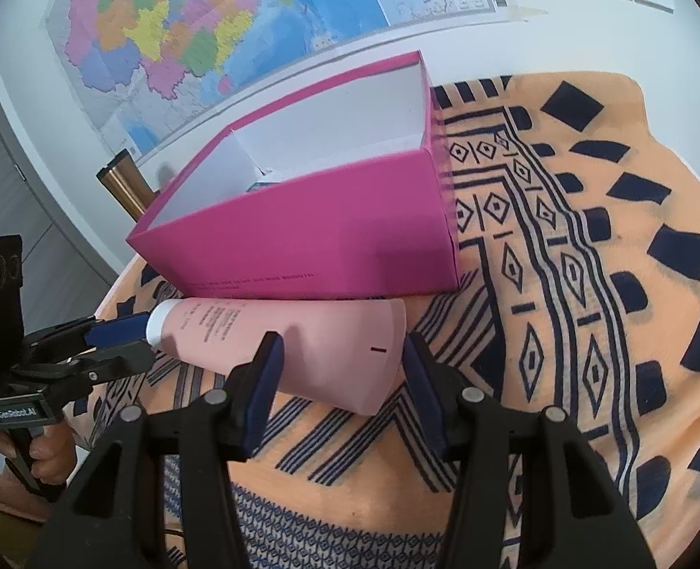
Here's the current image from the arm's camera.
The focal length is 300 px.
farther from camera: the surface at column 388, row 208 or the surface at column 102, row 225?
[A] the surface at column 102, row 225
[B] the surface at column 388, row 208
A

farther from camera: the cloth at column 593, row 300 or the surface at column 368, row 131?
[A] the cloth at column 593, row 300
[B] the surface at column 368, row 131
B

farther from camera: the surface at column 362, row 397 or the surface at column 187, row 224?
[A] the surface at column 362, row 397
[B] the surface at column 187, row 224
B

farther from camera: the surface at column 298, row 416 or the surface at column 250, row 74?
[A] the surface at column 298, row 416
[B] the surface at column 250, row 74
B

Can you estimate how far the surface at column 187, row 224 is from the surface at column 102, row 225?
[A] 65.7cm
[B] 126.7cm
B

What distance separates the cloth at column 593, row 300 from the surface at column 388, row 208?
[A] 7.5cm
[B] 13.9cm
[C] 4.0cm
B

